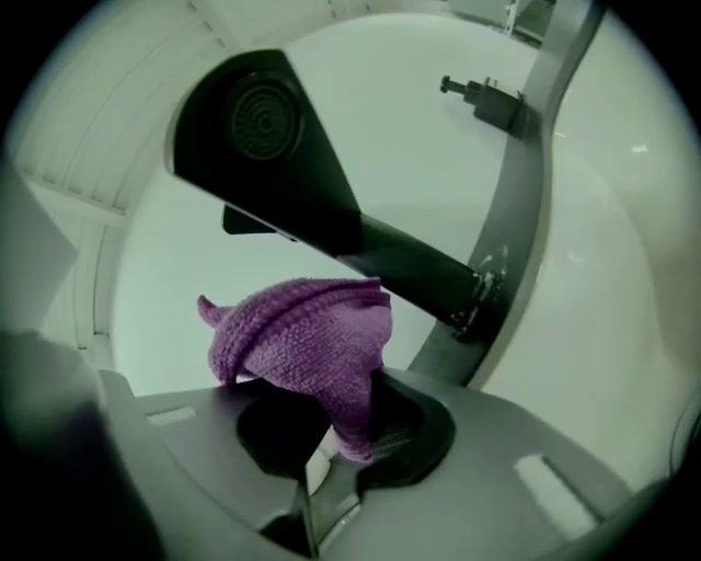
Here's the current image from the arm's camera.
larger camera distance the spot at [276, 236] or the spot at [393, 382]: The spot at [276, 236].
the spot at [390, 194] z-depth: 197 millimetres.
farther from camera (the spot at [457, 212] vs the spot at [354, 167]): The spot at [354, 167].
the spot at [461, 187] depth (from camera): 179 millimetres.
the spot at [404, 183] depth from viewpoint: 195 millimetres.
